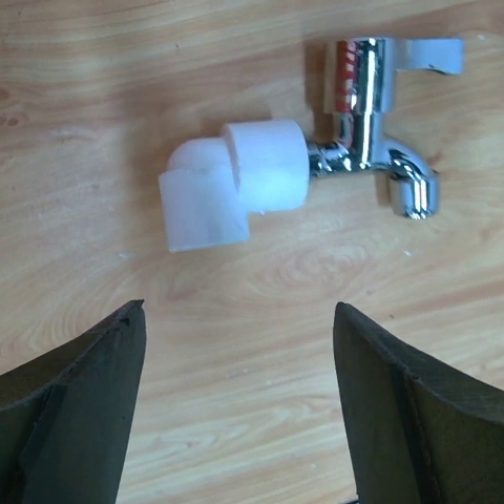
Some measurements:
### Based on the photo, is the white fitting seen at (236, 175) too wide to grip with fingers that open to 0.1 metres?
No

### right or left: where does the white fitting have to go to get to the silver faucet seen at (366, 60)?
Right

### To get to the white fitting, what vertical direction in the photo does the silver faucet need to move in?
Down

